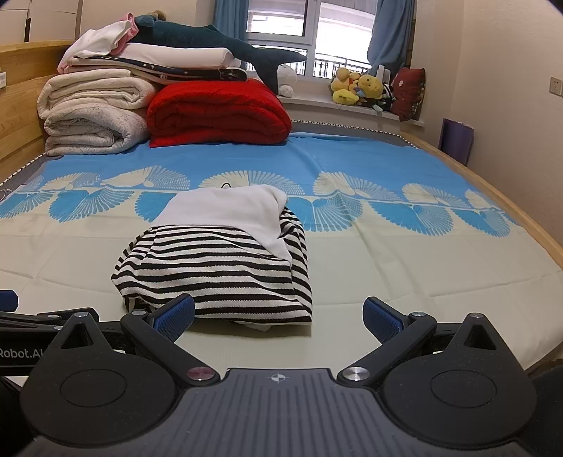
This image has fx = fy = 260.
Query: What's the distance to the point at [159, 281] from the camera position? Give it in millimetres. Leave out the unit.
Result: 299
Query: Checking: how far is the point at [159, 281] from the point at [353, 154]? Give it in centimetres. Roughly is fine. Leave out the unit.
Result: 91
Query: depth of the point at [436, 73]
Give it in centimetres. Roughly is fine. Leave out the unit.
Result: 123
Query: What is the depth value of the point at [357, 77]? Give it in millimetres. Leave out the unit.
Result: 1432
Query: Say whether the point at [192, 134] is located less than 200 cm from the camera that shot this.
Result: Yes
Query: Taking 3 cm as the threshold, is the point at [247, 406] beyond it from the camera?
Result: Yes
